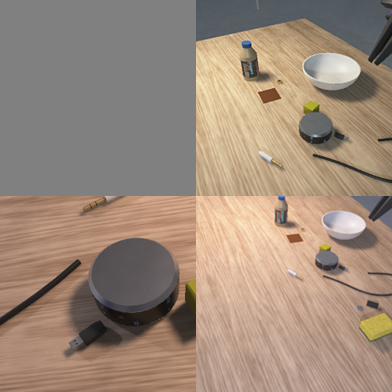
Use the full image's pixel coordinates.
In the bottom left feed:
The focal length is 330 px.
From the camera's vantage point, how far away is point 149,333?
0.304 m

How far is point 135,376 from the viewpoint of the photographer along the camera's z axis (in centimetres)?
28.6

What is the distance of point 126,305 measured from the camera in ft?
0.933

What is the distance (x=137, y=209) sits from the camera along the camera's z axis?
39.3cm

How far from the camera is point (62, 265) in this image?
1.213ft

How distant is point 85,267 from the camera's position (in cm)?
36.1
